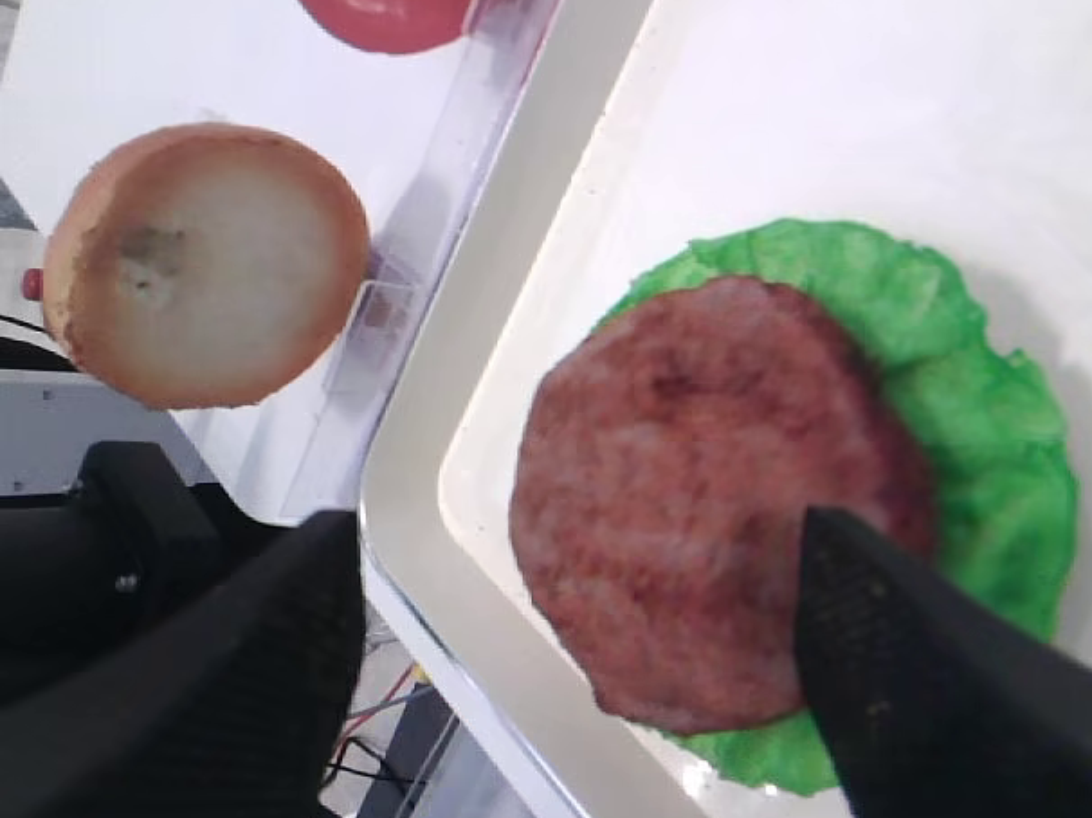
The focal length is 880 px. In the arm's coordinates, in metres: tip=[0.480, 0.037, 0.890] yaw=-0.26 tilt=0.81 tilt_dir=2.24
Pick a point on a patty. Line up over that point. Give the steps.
Patty: pixel (701, 496)
Going straight down, the gripper lands at: (754, 538)
Offset right in the image ≈ -0.010 m
Offset up in the image ≈ 0.008 m
Image right, in the arm's axes = (cos(yaw), sin(yaw)) = (cos(-0.26), sin(-0.26)) = (0.966, -0.257)
Image up, in the arm's axes = (-sin(yaw), cos(yaw)) = (0.257, 0.966)
Move = offset right × image right + offset up × image up = -0.010 × (0.966, -0.257) + 0.008 × (0.257, 0.966) = (-0.008, 0.010) m
Goal = tip + move = (0.480, 0.037) + (-0.008, 0.010) = (0.472, 0.047) m
Distance to move = √((-0.008)² + 0.010²) = 0.013 m
Lined up already (within 0.02 m)? 0.013 < 0.02, so yes
